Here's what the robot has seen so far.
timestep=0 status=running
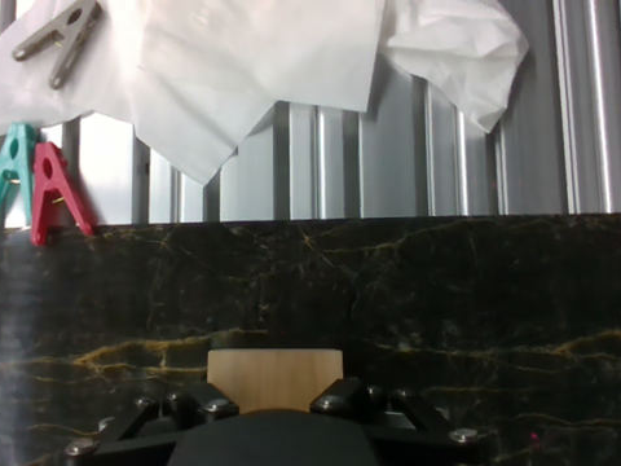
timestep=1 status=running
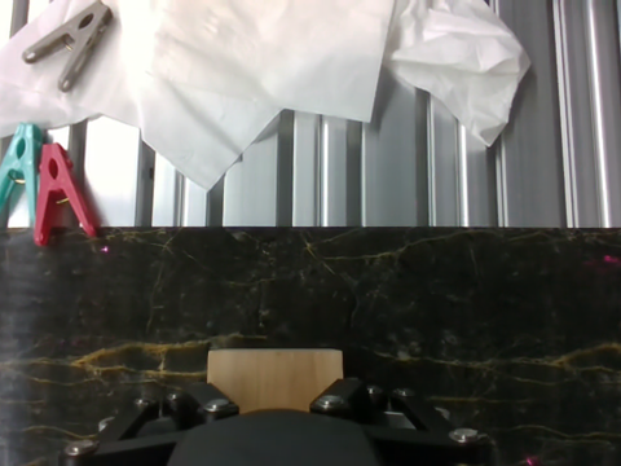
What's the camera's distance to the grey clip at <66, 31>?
I'd say 32.6 cm.
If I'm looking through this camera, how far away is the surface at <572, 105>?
34.9 cm, roughly.
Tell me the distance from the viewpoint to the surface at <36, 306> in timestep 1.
The surface at <36, 306> in timestep 1 sits about 31.3 cm away.
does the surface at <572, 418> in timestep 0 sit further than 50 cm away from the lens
no
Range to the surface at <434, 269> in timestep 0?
About 32.5 cm from the camera.
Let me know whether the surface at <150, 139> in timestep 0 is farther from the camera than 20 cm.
yes
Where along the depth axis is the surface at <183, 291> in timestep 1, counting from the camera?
That's 31.8 cm.
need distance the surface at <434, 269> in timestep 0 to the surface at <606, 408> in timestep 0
About 11.5 cm.
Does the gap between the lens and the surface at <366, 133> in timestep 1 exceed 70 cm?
no
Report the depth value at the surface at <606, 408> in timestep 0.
The camera is 32.0 cm from the surface at <606, 408> in timestep 0.
